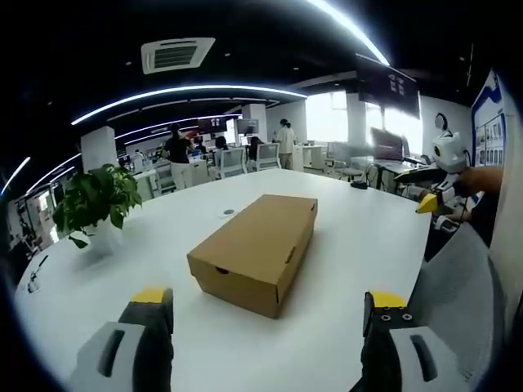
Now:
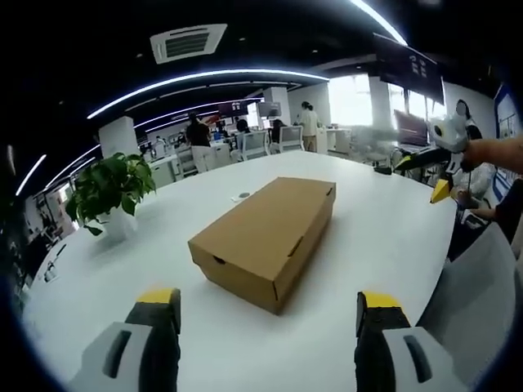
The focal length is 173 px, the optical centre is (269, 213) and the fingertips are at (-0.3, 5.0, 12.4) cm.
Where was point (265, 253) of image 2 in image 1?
[265, 262]
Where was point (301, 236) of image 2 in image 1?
[294, 246]
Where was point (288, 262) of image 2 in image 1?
[286, 268]
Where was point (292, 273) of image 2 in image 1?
[288, 279]
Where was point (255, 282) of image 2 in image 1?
[257, 289]
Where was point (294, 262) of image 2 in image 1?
[290, 269]
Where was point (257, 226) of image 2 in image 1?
[252, 240]
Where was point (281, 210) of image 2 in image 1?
[272, 225]
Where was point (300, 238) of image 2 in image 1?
[293, 248]
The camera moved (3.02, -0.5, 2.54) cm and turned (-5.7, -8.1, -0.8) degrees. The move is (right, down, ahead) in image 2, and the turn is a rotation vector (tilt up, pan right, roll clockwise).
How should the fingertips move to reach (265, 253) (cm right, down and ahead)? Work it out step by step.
Match in image 1: (265, 262)
Lens distortion: small
Corrected for the turn = (265, 262) rotated by (5.7, 8.1, 0.8) degrees = (289, 244)
Shift in x = 289 - 265 = 24 px
Pixels from centre = 289 - 269 = 20 px
Depth = (focal length · move right - pixels from centre · move ahead) / shift = (173 · 3.02 - 20 · 2.54) / 24 = (522.46 - 50.8) / 24 = 471.66 / 24 = 19.7 cm
Right of the camera ≈ -0.5 cm
Down from the camera ≈ 4.7 cm
Offset = (right, down, depth) - fingertips = (-0.5, 4.7, 19.7) - (-0.3, 5.0, 12.4) = (-0.2, -0.3, 7.3) cm
Would closing now pinch that exact spot? no
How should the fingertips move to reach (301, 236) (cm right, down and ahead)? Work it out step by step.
Match in image 1: (294, 246)
Lens distortion: small
Corrected for the turn = (294, 246) rotated by (5.7, 8.1, 0.8) degrees = (319, 230)
Shift in x = 319 - 301 = 18 px
Pixels from centre = 319 - 269 = 50 px
Depth = (focal length · move right - pixels from centre · move ahead) / shift = (173 · 3.02 - 50 · 2.54) / 18 = (522.46 - 127) / 18 = 395.46 / 18 = 22.0 cm
Right of the camera ≈ 4.2 cm
Down from the camera ≈ 3.0 cm
Offset = (right, down, depth) - fingertips = (4.2, 3.0, 22.0) - (-0.3, 5.0, 12.4) = (4.5, -2.0, 9.6) cm
Would closing now pinch that exact spot? no
